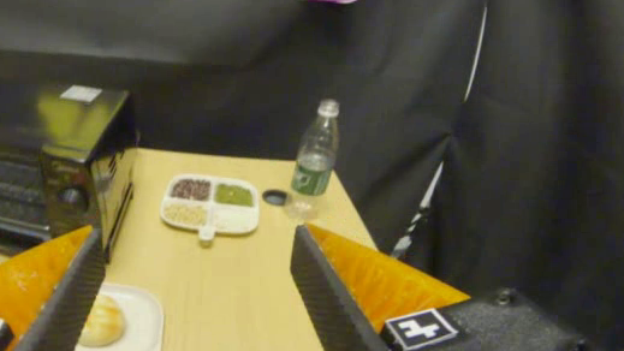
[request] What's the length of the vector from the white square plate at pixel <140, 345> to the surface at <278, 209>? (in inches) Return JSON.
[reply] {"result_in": 14.1}
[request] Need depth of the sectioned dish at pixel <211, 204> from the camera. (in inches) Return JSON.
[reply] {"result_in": 24.2}
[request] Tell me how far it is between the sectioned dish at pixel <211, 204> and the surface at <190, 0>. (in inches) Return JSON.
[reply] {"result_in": 18.8}
